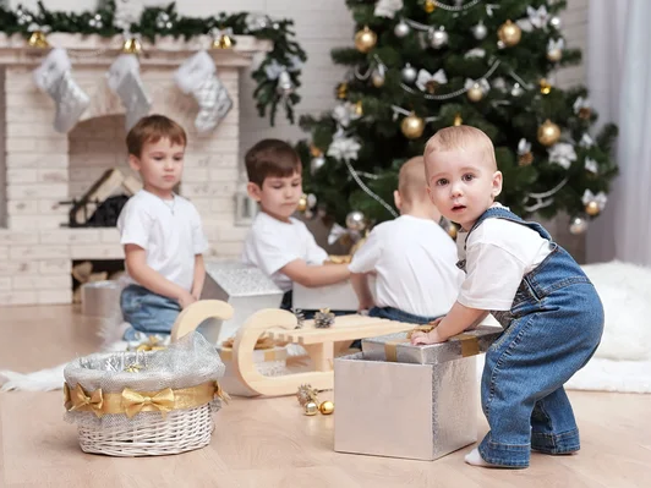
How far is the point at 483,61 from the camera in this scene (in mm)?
4622

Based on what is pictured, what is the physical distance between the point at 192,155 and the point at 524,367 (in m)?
3.73

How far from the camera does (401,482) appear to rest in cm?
193

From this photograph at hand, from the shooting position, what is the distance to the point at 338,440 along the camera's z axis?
218cm

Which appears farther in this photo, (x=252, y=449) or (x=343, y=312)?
(x=343, y=312)

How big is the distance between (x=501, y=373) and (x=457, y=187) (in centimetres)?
39

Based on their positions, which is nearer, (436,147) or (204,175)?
(436,147)

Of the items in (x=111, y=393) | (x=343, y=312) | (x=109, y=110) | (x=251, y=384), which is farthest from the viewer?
(x=109, y=110)

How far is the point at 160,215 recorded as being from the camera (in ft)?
11.6

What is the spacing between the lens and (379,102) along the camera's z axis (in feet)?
15.2

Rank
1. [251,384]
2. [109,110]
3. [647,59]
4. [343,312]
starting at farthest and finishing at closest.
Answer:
[109,110] > [647,59] > [343,312] > [251,384]

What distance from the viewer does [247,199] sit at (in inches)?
219

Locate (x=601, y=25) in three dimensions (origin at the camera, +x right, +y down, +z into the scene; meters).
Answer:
(1.36, -1.08, 5.10)

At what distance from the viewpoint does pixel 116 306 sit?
4.13 metres

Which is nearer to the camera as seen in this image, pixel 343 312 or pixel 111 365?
pixel 111 365

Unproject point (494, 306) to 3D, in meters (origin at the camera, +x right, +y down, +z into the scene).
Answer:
(0.34, 0.12, 2.07)

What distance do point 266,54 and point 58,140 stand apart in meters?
1.19

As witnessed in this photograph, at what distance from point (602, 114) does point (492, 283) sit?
326 centimetres

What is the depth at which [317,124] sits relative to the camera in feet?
16.2

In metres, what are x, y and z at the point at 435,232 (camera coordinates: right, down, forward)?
(0.34, -0.03, 3.22)

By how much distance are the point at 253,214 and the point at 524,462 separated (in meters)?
3.71

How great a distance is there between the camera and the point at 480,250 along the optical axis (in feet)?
6.80

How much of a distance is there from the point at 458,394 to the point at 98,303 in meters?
2.95
